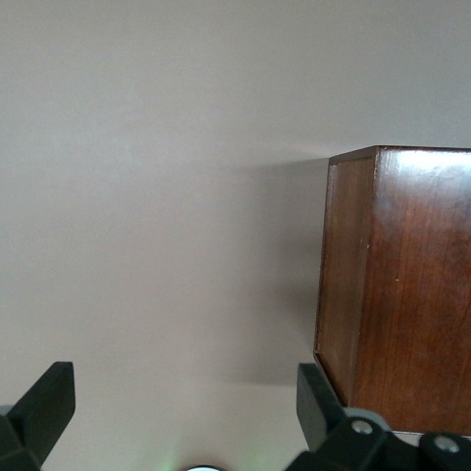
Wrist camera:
What's the camera depth reading for the box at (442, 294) (cm)? Number only.
43.5

How far to the side of the end effector does the box lie (cm)? Number only. Count right as positive.
+27.8

